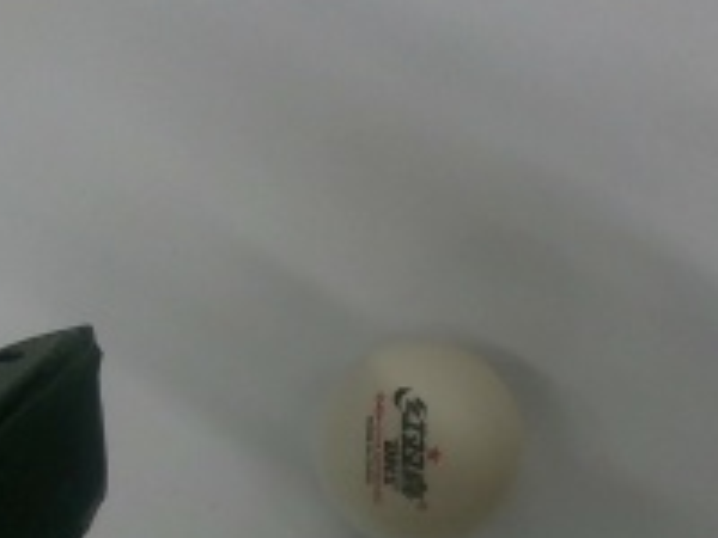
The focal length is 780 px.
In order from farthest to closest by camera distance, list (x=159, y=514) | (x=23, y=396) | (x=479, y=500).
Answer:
(x=159, y=514)
(x=479, y=500)
(x=23, y=396)

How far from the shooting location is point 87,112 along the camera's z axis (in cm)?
19.6

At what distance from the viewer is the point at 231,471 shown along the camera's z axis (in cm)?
17.0

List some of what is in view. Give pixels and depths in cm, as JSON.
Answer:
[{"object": "white ping-pong ball", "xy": [421, 442], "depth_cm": 13.2}]

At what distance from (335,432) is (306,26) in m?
0.11

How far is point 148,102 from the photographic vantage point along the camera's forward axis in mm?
196

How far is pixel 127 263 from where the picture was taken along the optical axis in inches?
7.25

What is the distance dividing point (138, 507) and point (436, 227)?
0.09 m

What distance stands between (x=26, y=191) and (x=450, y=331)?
0.11 m

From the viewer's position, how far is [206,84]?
198 millimetres

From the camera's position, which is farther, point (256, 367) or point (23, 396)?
point (256, 367)

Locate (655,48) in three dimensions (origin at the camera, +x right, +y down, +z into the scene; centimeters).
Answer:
(7.4, -5.5, 19.8)

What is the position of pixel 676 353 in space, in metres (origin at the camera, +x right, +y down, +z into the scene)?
(0.072, 0.019, 0.175)

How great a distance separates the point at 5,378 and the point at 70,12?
159 mm

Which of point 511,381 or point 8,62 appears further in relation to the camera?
point 8,62

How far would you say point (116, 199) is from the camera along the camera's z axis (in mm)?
189

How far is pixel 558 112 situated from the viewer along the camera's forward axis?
0.634 feet

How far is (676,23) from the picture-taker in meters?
0.20
